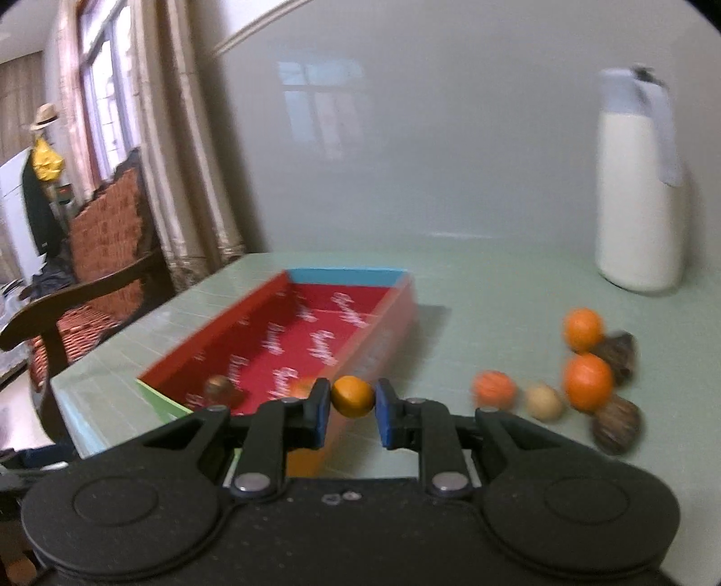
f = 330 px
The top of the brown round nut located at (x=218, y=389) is 28 millimetres above the table.
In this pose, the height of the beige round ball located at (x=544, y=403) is 25 millimetres.
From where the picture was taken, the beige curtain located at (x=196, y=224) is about 749 millimetres away.
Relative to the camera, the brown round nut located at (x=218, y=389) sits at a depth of 270 millimetres.
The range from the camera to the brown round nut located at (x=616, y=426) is 151 millimetres.
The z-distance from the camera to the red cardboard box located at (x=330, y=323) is 386 millimetres.
